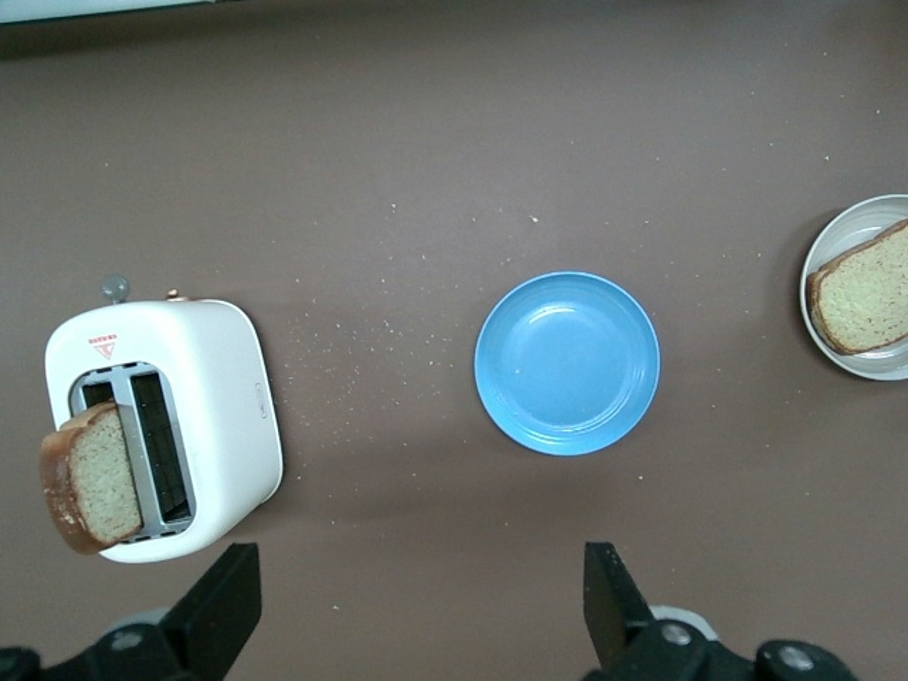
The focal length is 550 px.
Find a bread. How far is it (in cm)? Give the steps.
Location: (87, 471)
Opposite edges: (73, 418), (103, 548)
Span in pixels = √((103 - 73)² + (548 - 418)²) = 133 px
Actual span ≈ 10.2 cm
Depth = focal length × actual span / span in pixels = 550 × 10.2 / 133 = 42.2 cm
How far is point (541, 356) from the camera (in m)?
0.603
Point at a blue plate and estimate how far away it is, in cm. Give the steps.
Location: (569, 346)
Opposite edges: (475, 363), (659, 363)
Span in pixels = 659 - 475 = 184 px
Actual span ≈ 19.6 cm
Depth = focal length × actual span / span in pixels = 550 × 19.6 / 184 = 58.6 cm
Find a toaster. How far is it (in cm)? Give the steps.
Location: (178, 361)
Opposite edges: (140, 301), (192, 551)
Span in pixels = √((192 - 140)² + (551 - 301)²) = 255 px
Actual span ≈ 21.5 cm
Depth = focal length × actual span / span in pixels = 550 × 21.5 / 255 = 46.4 cm
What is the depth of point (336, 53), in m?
0.591
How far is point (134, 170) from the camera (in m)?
0.602
